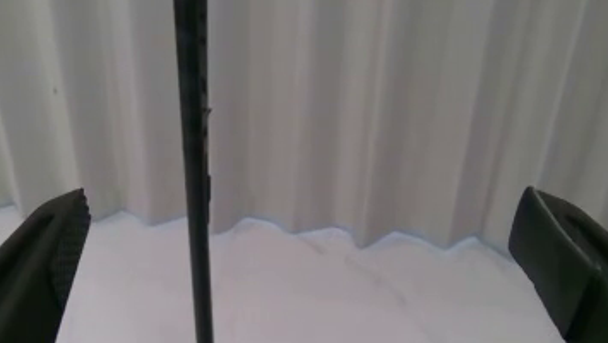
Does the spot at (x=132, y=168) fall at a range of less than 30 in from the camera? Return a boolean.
false
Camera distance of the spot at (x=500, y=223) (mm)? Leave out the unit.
1476
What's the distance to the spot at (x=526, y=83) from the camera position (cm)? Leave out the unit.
136.2
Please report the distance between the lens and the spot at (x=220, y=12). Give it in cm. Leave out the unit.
128.7
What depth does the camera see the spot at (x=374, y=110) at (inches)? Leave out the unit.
54.6
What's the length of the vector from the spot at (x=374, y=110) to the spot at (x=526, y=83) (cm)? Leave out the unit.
35.4
